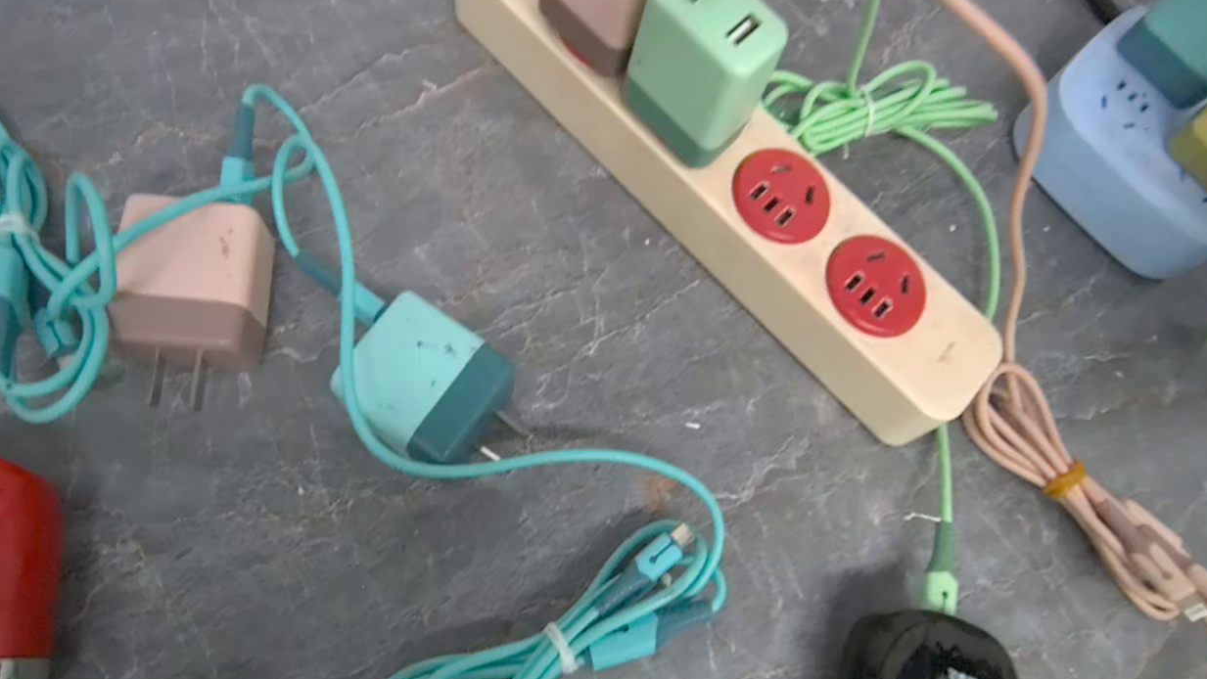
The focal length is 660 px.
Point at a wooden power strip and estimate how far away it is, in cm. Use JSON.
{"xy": [907, 382], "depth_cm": 22.4}
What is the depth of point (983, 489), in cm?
25.1
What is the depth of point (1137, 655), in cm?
24.1
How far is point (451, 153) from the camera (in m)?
0.260
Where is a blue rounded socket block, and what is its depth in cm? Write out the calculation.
Position in the image: (1110, 173)
Edges: (1069, 62), (1196, 265)
Size in pixels = sqrt((1196 - 1069)^2 + (265 - 62)^2) = 239 px
Physical size: about 9.5 cm
Distance = focal length * physical size / size in pixels = 660 * 9.5 / 239 = 26.2 cm
